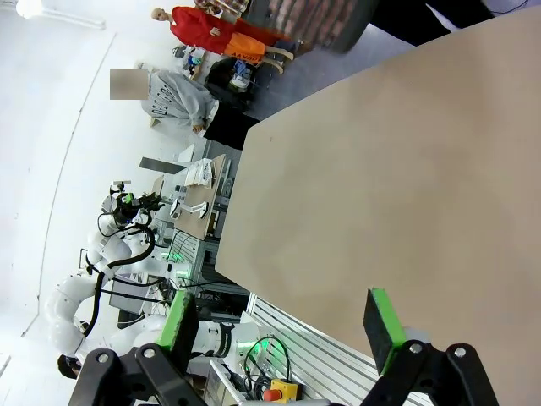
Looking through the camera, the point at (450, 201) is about 40 centimetres away.
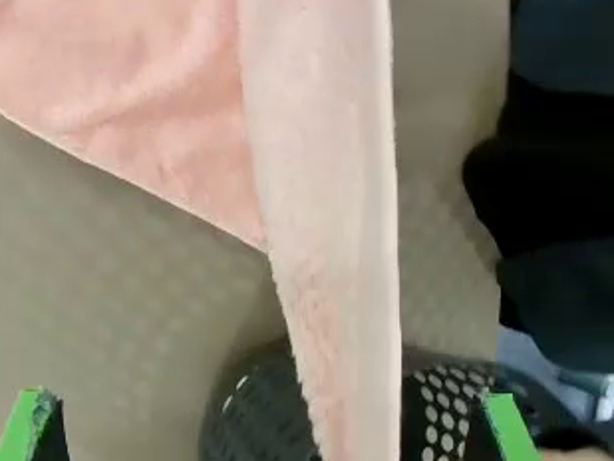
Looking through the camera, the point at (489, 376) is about 44 centimetres away.
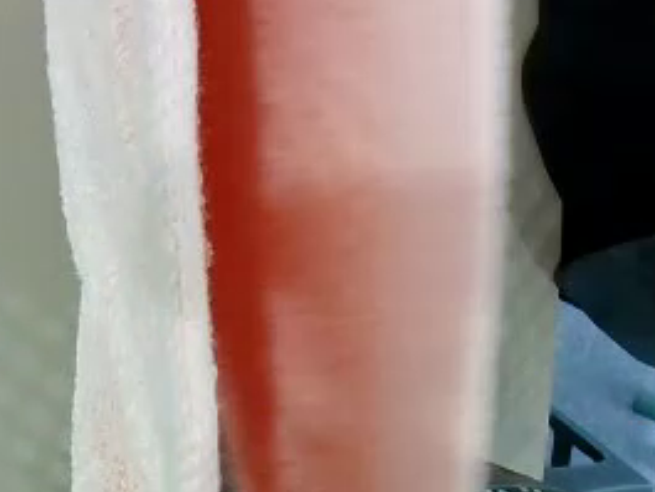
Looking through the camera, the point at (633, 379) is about 186 centimetres away.
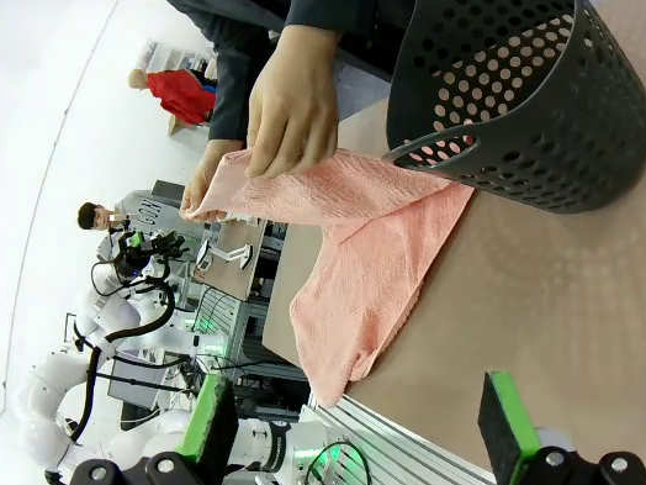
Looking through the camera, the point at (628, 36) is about 40 centimetres away.
